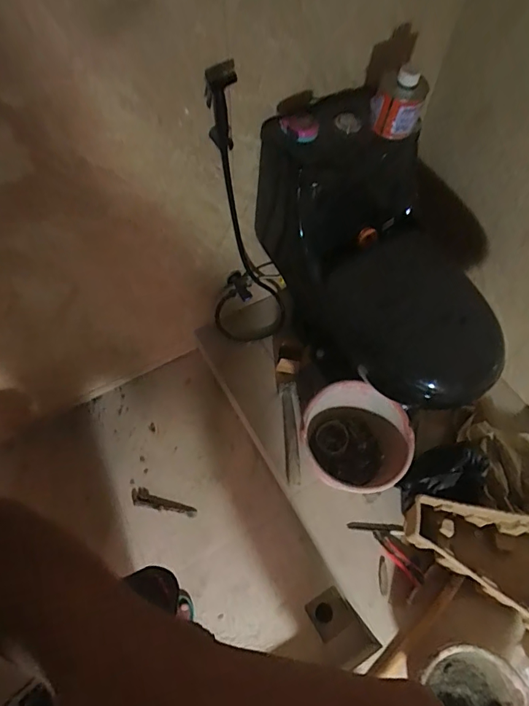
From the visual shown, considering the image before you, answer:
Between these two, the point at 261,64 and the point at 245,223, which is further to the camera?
the point at 245,223

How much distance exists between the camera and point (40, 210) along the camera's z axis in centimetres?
106.2

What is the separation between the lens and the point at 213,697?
0.455ft

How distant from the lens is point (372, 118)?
1.010 metres

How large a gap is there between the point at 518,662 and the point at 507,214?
1.070m

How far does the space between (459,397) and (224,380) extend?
69.0 cm

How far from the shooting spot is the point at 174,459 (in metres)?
1.376

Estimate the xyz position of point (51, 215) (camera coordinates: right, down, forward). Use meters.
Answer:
(-0.494, -0.319, 1.069)

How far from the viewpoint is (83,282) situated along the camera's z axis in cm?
125.5

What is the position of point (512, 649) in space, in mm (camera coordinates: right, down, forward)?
(565, 678, 1051)

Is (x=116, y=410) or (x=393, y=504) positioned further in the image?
(x=116, y=410)

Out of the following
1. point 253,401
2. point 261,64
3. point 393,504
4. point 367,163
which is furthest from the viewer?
point 253,401

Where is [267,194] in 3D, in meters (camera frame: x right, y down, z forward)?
(0.008, -0.392, 1.136)

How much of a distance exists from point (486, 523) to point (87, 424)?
113.4cm

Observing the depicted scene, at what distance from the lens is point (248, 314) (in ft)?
4.866

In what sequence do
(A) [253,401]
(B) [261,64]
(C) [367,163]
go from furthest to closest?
(A) [253,401]
(C) [367,163]
(B) [261,64]

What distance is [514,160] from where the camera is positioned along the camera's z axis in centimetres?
111.5

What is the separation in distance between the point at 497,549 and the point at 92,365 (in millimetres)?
1195

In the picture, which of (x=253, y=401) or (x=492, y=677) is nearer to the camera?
(x=492, y=677)

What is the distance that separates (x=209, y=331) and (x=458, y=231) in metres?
0.768

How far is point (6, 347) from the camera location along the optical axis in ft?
3.800

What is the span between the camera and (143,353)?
1.457 m

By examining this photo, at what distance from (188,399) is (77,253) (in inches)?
20.99
